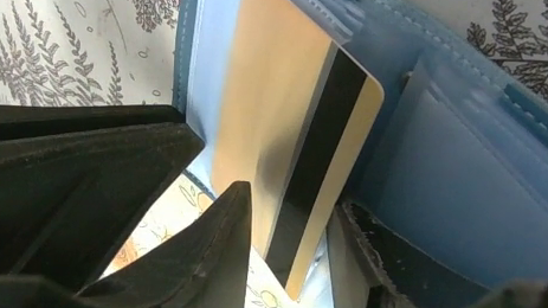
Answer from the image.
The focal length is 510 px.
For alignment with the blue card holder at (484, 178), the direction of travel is right.
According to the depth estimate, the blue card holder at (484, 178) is one hundred ten millimetres from the camera.
